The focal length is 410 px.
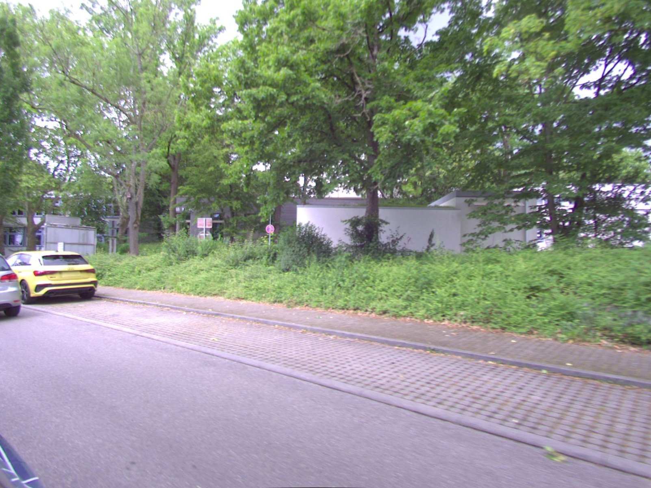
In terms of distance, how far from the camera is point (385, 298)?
8747 mm

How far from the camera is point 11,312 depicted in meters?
8.42

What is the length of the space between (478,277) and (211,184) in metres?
25.0

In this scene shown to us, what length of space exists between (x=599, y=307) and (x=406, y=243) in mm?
9731

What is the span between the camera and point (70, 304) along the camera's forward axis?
10.4 meters

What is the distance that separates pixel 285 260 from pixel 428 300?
509cm

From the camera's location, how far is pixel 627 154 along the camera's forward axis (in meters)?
8.72

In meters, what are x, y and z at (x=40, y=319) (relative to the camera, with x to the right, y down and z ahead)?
(-5.96, 1.54, 8.42)

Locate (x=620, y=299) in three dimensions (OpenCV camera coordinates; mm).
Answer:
(4476, 820, 6235)

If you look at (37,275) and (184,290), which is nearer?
(37,275)

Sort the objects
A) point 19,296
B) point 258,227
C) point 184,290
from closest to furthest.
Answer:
point 19,296
point 184,290
point 258,227

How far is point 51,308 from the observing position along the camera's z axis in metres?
9.96

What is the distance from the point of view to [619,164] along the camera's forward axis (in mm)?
9686

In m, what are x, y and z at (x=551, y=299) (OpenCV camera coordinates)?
(3.92, 0.94, 7.12)

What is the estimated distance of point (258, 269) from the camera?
38.3 feet

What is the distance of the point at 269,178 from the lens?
13.3m

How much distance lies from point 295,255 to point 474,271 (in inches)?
216

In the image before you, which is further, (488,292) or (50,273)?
(50,273)

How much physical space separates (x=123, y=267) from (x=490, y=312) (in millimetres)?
13895

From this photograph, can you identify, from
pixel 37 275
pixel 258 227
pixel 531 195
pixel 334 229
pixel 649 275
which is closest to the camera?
pixel 649 275

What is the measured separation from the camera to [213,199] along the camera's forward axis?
33.4m

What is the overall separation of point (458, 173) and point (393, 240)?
688 inches
